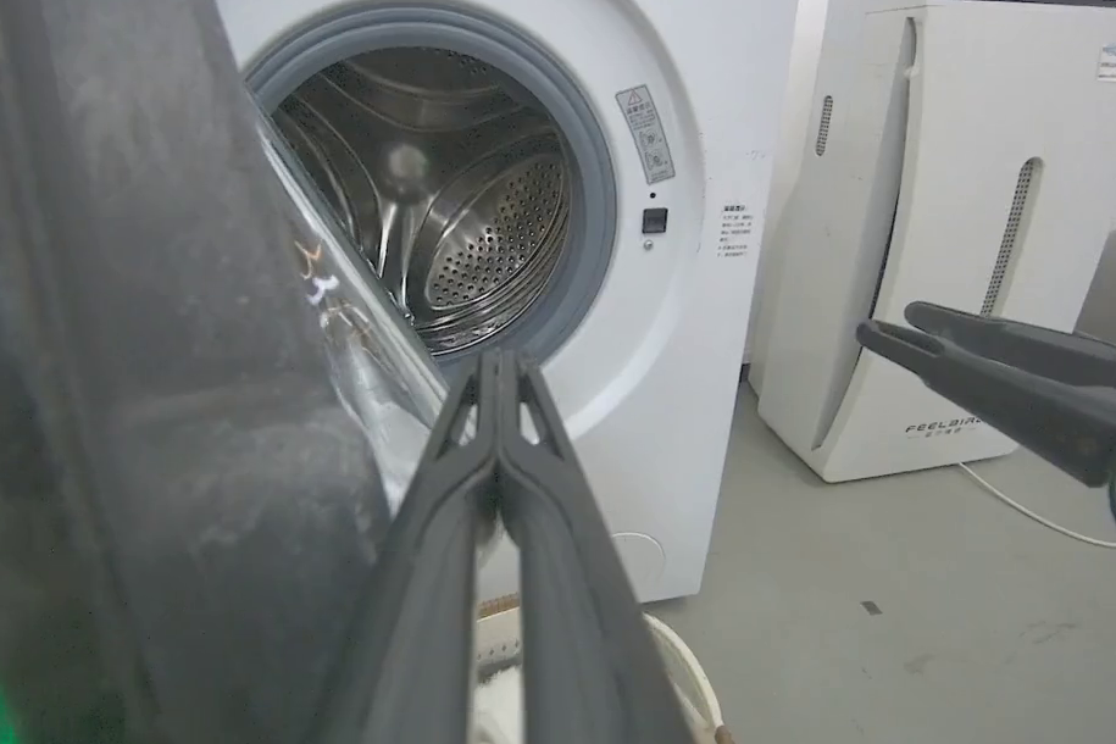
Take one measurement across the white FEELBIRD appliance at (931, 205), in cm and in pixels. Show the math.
Physical size ≈ 40.9 cm
Edge pixels: (796, 174), (1103, 246)
Apparent size = √((1103 - 796)² + (246 - 174)²) = 315 px
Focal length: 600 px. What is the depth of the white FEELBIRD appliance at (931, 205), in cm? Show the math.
Depth = focal length · physical size / apparent size = 600 · 40.9 / 315 = 77.9 cm
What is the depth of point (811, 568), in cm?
76.2
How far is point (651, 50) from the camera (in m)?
0.453
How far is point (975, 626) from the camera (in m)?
0.670
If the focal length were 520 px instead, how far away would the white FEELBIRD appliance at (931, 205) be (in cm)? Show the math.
Depth = focal length · physical size / apparent size = 520 · 40.9 / 315 = 67.5 cm
